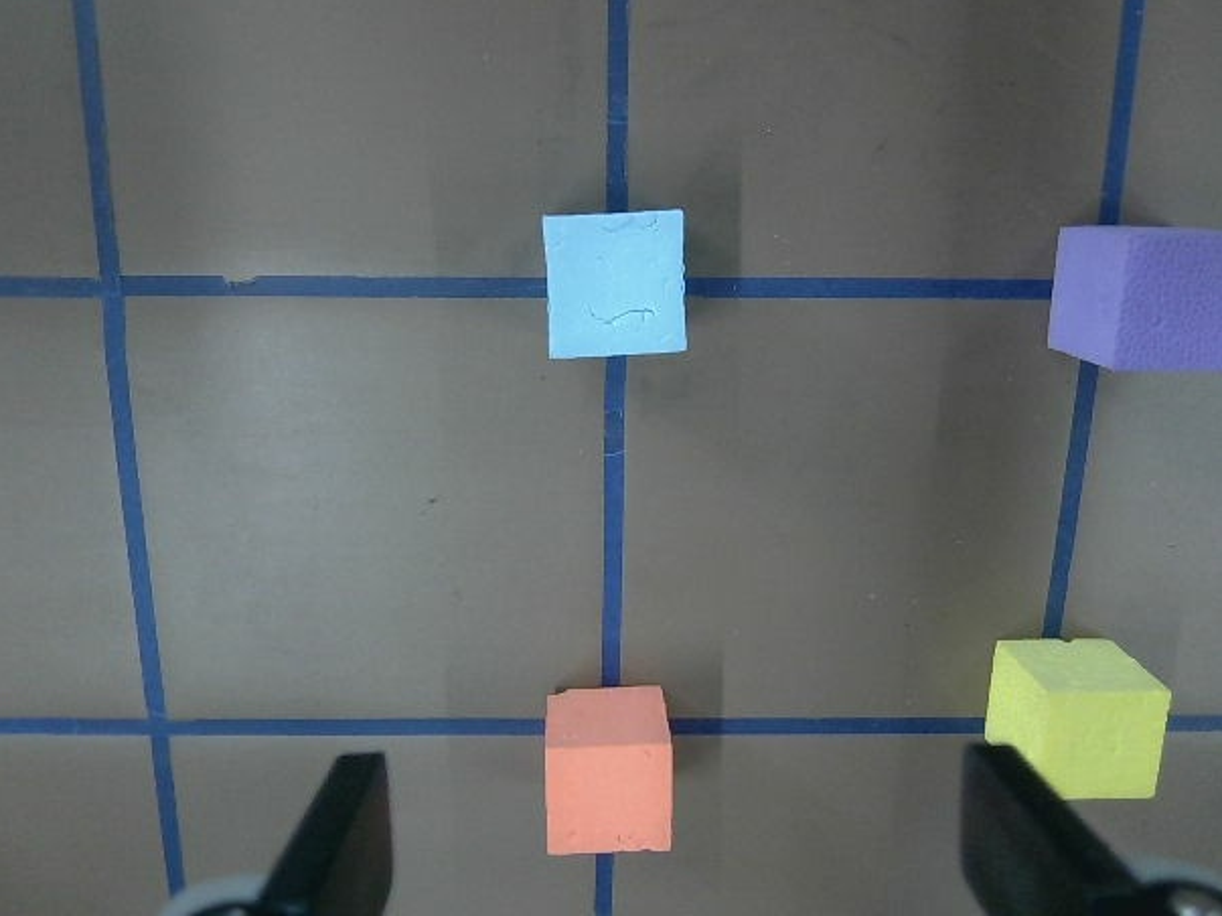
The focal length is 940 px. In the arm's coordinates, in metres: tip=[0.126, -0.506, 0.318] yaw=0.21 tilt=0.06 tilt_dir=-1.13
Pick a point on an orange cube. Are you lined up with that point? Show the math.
Orange cube: at (606, 734)
Where the gripper would land: (615, 434)
Offset right in the image ≈ -0.007 m
Offset up in the image ≈ -0.144 m
Image right, in the arm's axes = (cos(yaw), sin(yaw)) = (cos(0.21), sin(0.21)) = (0.978, 0.208)
Image up, in the arm's axes = (-sin(yaw), cos(yaw)) = (-0.208, 0.978)
Move = offset right × image right + offset up × image up = -0.007 × (0.978, 0.208) + (-0.144) × (-0.208, 0.978) = (0.023, -0.142) m
Target = tip + move = (0.126, -0.506) + (0.023, -0.142) = (0.149, -0.648) m
Distance to move = √(0.023² + (-0.142)²) = 0.144 m
Lined up (within 0.02 m)? 0.144 ≥ 0.02, so no
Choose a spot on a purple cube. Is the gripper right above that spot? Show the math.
Purple cube: at (1148, 298)
Where the gripper would land: (615, 434)
Offset right in the image ≈ 0.228 m
Offset up in the image ≈ 0.065 m
Image right, in the arm's axes = (cos(yaw), sin(yaw)) = (cos(0.21), sin(0.21)) = (0.978, 0.208)
Image up, in the arm's axes = (-sin(yaw), cos(yaw)) = (-0.208, 0.978)
Move = offset right × image right + offset up × image up = 0.228 × (0.978, 0.208) + 0.065 × (-0.208, 0.978) = (0.209, 0.111) m
Target = tip + move = (0.126, -0.506) + (0.209, 0.111) = (0.335, -0.395) m
Distance to move = √(0.209² + 0.111²) = 0.237 m
Lined up (within 0.02 m)? 0.237 ≥ 0.02, so no
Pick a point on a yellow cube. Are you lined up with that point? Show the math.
Yellow cube: at (1079, 708)
Where the gripper would land: (615, 434)
Offset right in the image ≈ 0.220 m
Offset up in the image ≈ -0.131 m
Image right, in the arm's axes = (cos(yaw), sin(yaw)) = (cos(0.21), sin(0.21)) = (0.978, 0.208)
Image up, in the arm's axes = (-sin(yaw), cos(yaw)) = (-0.208, 0.978)
Move = offset right × image right + offset up × image up = 0.220 × (0.978, 0.208) + (-0.131) × (-0.208, 0.978) = (0.242, -0.082) m
Target = tip + move = (0.126, -0.506) + (0.242, -0.082) = (0.368, -0.588) m
Distance to move = √(0.242² + (-0.082)²) = 0.256 m
Lined up (within 0.02 m)? 0.256 ≥ 0.02, so no
